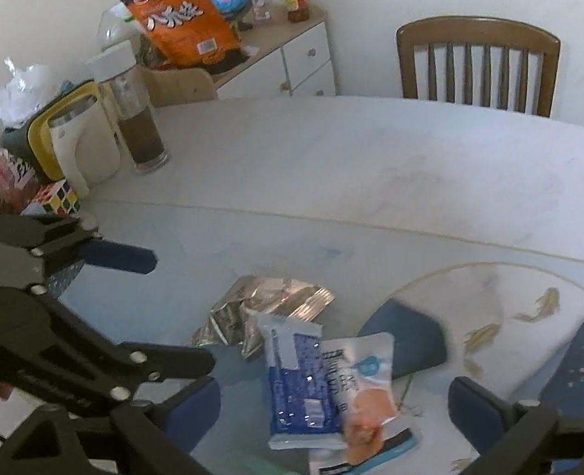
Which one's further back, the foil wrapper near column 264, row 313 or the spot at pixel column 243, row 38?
the spot at pixel column 243, row 38

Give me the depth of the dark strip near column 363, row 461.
approximately 8.4 inches

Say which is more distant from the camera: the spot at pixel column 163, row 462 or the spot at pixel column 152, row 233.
the spot at pixel column 152, row 233

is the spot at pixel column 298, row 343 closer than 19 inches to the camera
yes

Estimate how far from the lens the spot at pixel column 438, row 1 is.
approximately 38.1 inches

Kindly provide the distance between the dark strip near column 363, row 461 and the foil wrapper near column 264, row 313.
approximately 4.8 inches

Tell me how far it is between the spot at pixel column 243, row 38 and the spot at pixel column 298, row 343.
approximately 41.4 inches

